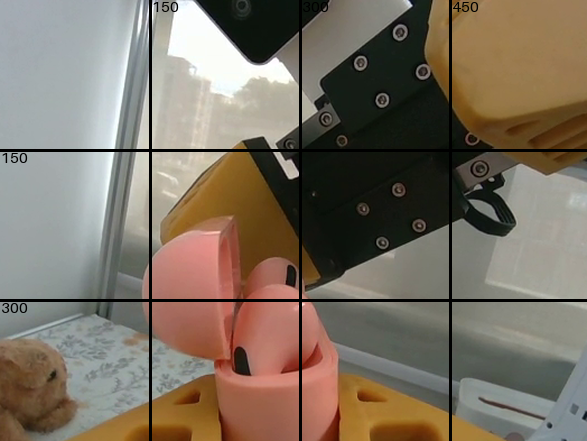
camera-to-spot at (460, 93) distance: 2.8in
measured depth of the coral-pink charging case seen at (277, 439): 2.6in
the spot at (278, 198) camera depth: 6.4in
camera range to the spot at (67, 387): 24.0in
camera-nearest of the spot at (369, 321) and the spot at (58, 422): The spot at (58, 422)
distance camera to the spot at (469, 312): 30.4in
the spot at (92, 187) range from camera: 34.1in
